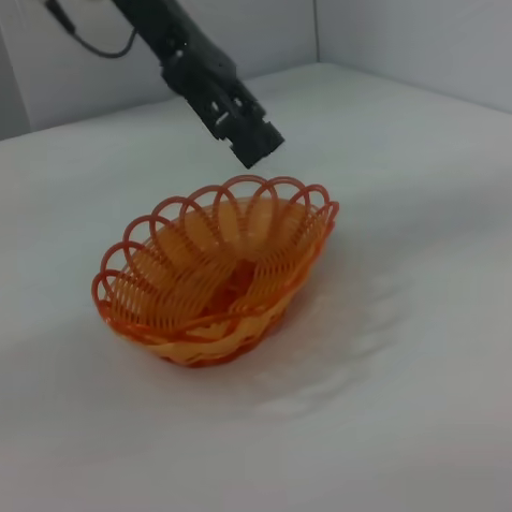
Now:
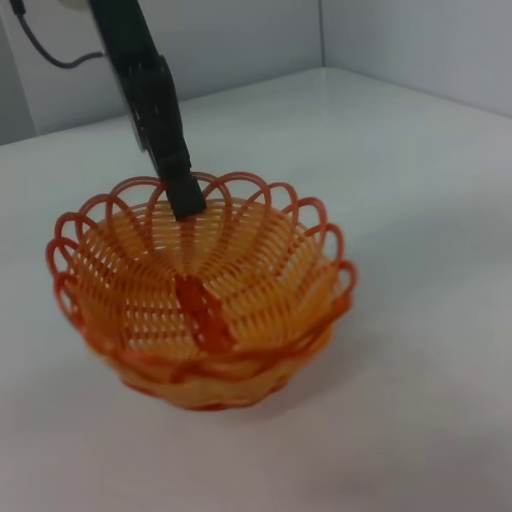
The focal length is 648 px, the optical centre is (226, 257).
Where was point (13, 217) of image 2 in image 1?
[8, 213]
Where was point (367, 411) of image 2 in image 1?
[362, 404]
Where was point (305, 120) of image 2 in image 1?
[300, 116]
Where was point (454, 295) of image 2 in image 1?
[448, 289]
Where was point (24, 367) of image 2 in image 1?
[20, 362]
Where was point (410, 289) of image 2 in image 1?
[405, 283]
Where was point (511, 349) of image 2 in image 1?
[505, 341]
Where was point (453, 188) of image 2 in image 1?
[448, 182]
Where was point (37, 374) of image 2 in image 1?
[33, 369]
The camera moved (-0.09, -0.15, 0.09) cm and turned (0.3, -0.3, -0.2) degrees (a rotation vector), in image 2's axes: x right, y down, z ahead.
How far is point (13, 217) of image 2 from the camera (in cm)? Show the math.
Same point in image 1: (8, 213)
Lens distortion: small
Corrected for the turn = (8, 213) rotated by (-0.3, 0.3, 0.2) degrees = (12, 216)
Disparity in x = 12 - 13 = -1 px, too small to triangulate
Depth by eye ≈ 57.4 cm
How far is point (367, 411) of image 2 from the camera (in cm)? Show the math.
Same point in image 1: (362, 404)
Lens distortion: small
Corrected for the turn = (362, 404) rotated by (-0.3, 0.3, 0.2) degrees = (365, 408)
Disparity in y = 408 - 411 = -3 px, too small to triangulate
Depth by eye ≈ 29.7 cm
